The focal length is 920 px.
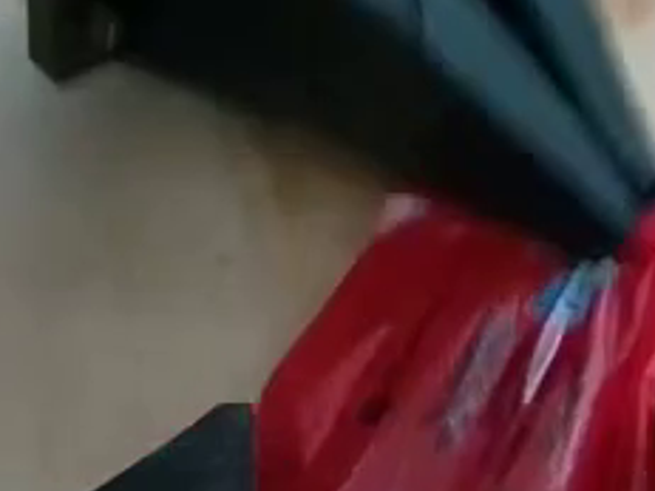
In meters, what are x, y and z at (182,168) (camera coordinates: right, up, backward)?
(-0.022, 0.012, -0.147)

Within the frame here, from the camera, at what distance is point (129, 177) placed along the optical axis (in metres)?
0.148

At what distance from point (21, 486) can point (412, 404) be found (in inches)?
2.05

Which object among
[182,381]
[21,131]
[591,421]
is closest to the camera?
[591,421]

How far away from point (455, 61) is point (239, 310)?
4.9 centimetres

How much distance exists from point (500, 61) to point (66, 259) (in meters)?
0.072

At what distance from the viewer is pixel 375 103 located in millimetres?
112

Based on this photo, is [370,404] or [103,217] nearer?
[370,404]

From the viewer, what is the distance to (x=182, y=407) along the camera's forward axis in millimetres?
124

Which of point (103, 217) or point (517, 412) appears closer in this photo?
point (517, 412)

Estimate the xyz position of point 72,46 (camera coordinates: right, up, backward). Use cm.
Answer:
(-3.3, 2.6, -12.4)

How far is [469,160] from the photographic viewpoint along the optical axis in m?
0.111

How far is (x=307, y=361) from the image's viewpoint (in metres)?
0.117

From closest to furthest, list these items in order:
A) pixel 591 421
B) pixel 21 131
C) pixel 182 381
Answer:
pixel 591 421
pixel 182 381
pixel 21 131

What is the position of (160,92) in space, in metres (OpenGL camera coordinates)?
(-0.027, 0.025, -0.157)

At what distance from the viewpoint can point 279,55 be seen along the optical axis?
0.115 metres

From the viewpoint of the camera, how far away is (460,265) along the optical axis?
0.393 ft

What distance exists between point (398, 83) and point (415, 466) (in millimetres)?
44

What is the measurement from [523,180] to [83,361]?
2.56 inches

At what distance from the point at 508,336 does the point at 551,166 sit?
2.1cm

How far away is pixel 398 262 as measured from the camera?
4.83 inches

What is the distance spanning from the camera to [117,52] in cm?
13.2
